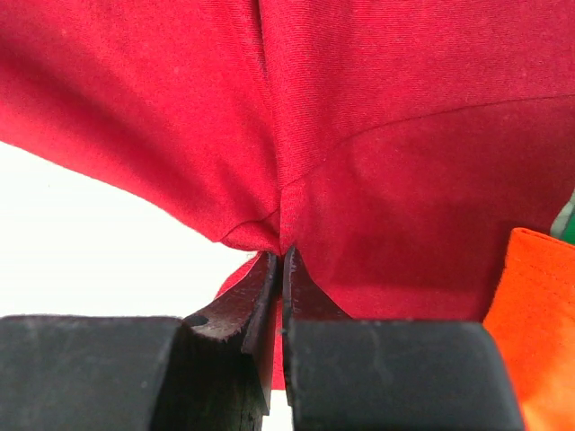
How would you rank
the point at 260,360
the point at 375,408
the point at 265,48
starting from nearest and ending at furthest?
1. the point at 375,408
2. the point at 260,360
3. the point at 265,48

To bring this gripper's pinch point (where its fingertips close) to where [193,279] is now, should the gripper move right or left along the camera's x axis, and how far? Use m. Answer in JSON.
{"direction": "left", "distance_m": 0.050}

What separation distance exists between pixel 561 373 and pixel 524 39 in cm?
13.0

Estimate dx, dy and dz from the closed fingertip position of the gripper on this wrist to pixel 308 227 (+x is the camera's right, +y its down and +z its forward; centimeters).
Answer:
(1.1, -1.3, 0.1)

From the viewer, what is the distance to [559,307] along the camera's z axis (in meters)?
0.130

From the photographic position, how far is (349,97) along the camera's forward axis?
14.5 centimetres

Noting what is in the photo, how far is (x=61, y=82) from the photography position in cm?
14.8

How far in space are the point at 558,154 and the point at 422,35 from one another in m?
0.082

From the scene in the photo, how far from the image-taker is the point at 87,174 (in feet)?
0.518

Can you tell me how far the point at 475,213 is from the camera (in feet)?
0.545

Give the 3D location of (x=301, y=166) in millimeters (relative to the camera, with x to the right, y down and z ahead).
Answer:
(3, -19, 141)

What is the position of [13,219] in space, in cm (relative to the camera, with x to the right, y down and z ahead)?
(-15.0, 0.3, 18.7)

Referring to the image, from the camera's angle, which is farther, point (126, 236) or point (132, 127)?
point (126, 236)

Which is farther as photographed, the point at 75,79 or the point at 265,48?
the point at 75,79

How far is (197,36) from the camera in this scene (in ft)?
0.444

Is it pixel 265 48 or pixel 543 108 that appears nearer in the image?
pixel 265 48

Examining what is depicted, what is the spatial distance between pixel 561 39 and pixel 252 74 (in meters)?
0.125

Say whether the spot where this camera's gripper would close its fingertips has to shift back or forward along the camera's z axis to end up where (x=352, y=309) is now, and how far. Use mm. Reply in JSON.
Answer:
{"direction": "forward", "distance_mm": 24}

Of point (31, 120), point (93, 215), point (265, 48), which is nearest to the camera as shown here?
point (265, 48)

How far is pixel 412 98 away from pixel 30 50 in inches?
6.31

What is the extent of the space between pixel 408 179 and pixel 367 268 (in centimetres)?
4.7

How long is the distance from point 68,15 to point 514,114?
0.190 m

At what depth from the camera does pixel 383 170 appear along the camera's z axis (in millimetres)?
161

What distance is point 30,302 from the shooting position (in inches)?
7.96

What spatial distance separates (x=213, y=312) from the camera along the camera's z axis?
0.266 feet

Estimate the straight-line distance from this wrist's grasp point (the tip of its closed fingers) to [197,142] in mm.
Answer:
61

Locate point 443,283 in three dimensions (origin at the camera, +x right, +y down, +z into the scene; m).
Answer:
(0.074, 0.035, 0.175)
